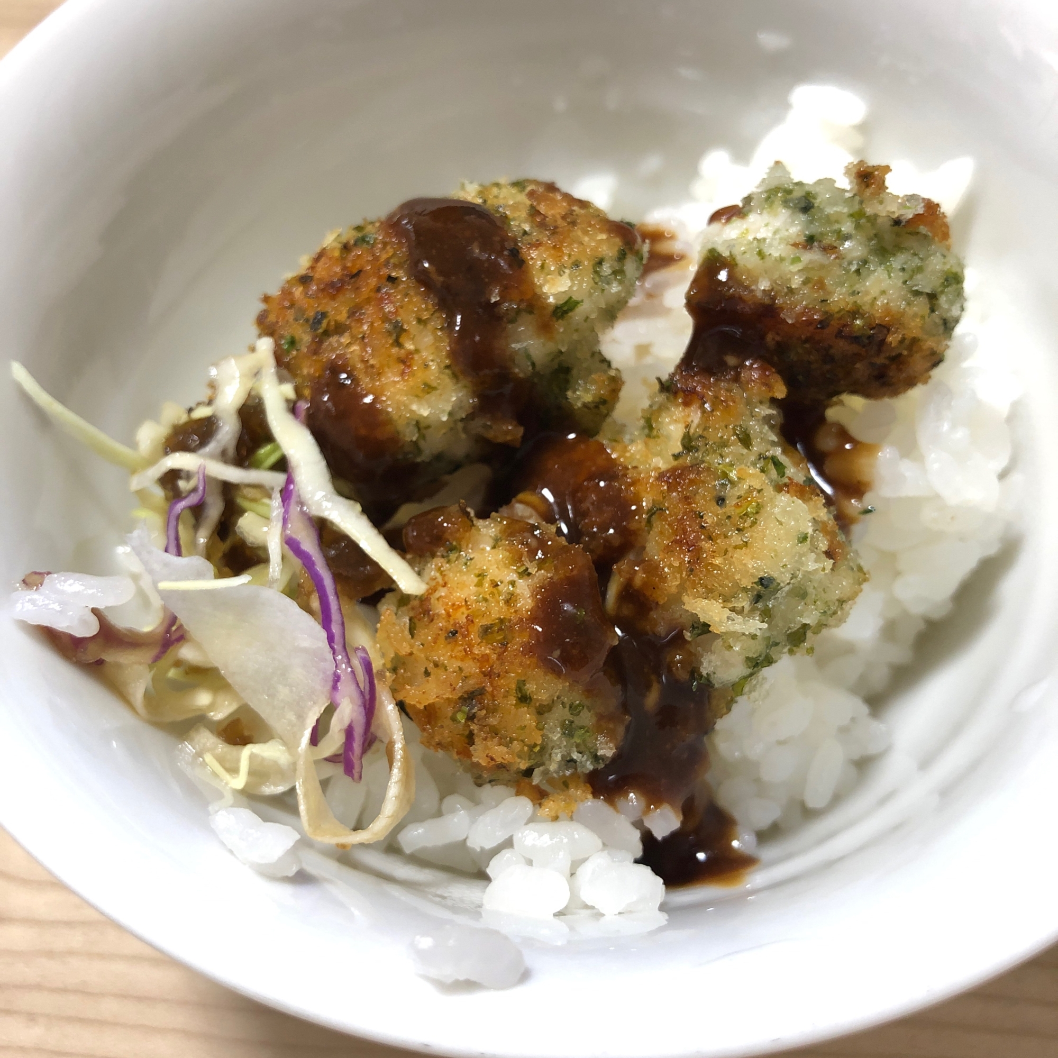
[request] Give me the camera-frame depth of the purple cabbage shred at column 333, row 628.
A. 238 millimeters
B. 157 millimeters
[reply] B. 157 millimeters
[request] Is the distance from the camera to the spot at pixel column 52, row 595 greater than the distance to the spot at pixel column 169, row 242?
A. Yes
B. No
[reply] B. No
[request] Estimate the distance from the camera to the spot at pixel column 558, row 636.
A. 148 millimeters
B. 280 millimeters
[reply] A. 148 millimeters
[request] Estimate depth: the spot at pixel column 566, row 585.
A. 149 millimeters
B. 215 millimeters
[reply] A. 149 millimeters
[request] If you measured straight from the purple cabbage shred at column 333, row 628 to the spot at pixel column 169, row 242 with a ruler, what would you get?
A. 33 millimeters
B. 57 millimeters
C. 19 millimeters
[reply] B. 57 millimeters
